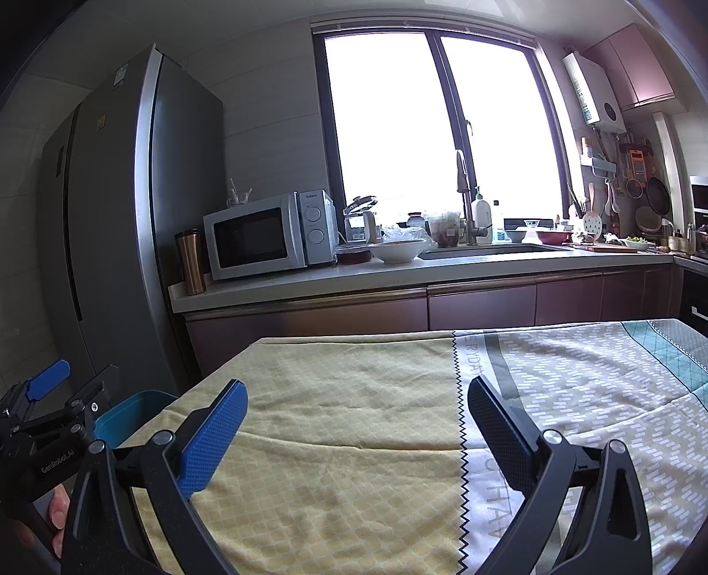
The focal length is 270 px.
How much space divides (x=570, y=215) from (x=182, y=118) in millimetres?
1976

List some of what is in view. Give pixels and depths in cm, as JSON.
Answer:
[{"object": "cloth-covered table", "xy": [354, 464], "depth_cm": 21.0}]

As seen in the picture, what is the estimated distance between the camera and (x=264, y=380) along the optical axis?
1.212 ft

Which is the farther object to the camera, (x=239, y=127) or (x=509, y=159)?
(x=509, y=159)

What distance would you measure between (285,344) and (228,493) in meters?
0.324

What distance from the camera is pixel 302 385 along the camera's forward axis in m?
0.346

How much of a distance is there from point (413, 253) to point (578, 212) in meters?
1.158

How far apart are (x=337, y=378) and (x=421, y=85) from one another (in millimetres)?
1511

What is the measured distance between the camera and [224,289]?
728mm

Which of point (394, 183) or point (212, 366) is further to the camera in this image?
point (394, 183)

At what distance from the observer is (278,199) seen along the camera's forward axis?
0.771m

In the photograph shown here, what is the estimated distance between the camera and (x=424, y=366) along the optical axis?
1.184 ft

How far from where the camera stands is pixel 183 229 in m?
0.785

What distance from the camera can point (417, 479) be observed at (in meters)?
0.184

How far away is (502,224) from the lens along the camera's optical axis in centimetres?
111.6

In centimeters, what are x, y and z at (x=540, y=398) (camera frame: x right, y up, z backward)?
(20.5, -10.3, -24.1)

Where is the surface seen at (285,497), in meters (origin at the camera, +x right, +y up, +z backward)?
(-0.058, -0.155, -0.176)

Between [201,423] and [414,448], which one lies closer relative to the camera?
[201,423]
